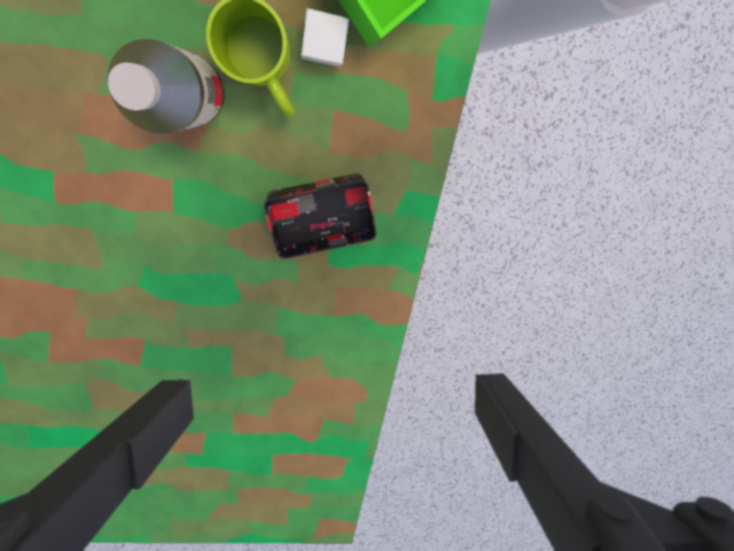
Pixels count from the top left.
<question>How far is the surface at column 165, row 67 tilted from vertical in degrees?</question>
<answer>34</answer>
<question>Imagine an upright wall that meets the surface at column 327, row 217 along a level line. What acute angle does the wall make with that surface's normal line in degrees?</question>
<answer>0</answer>
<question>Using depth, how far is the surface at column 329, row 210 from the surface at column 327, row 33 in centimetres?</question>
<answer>18.5</answer>
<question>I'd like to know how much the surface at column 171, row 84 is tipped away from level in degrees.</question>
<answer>56</answer>
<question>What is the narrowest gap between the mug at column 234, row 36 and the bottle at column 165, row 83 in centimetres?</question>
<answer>1.5</answer>
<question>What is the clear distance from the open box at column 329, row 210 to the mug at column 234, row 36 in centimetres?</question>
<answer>7.6</answer>
